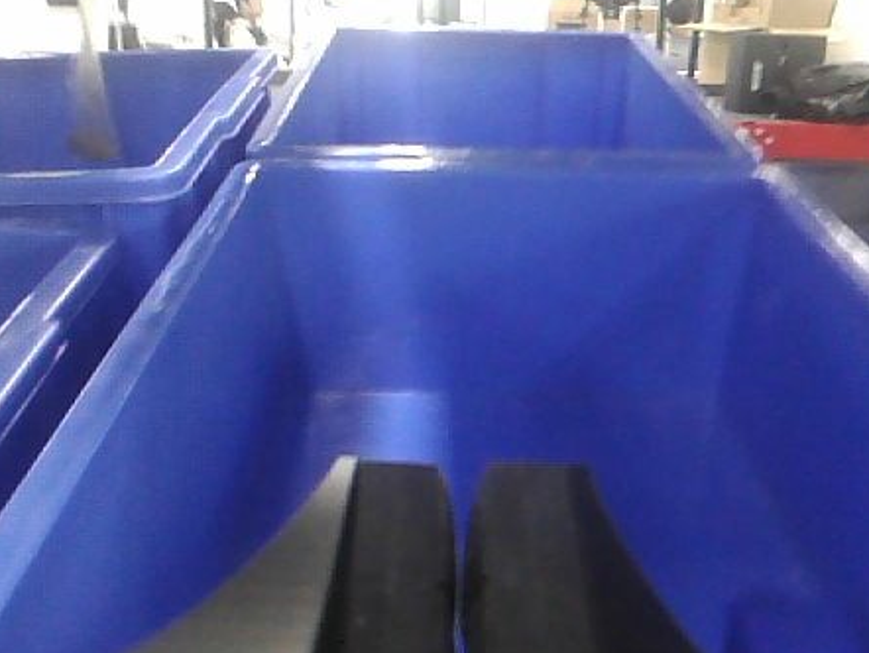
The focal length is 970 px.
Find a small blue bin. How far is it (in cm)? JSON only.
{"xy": [600, 99], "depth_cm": 105.7}
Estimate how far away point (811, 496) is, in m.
0.51
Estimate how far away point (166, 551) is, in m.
0.40
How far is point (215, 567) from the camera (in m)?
0.47
